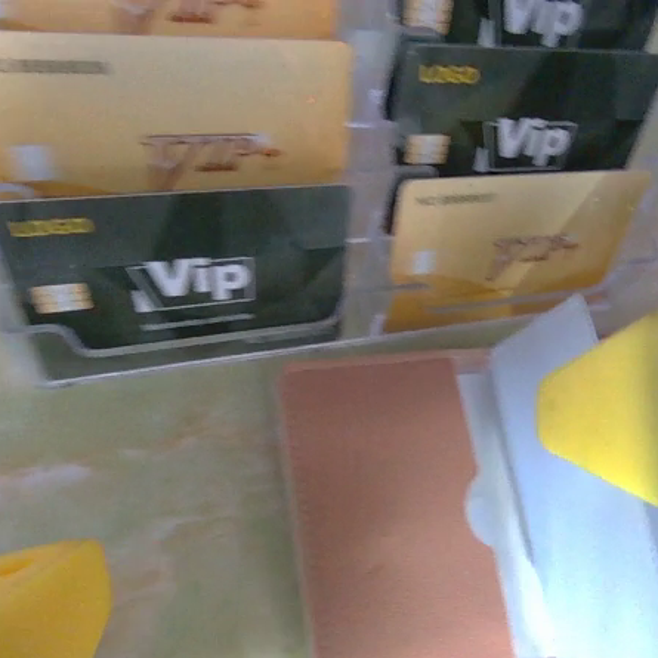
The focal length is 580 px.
To remove the black card at (124, 269) from the shot by discarding one half, right or left, which half goes?
Answer:
left
Swinging the camera right or left would put the gold card at (68, 114) farther from the centre of view. Which is it?
Answer:
right
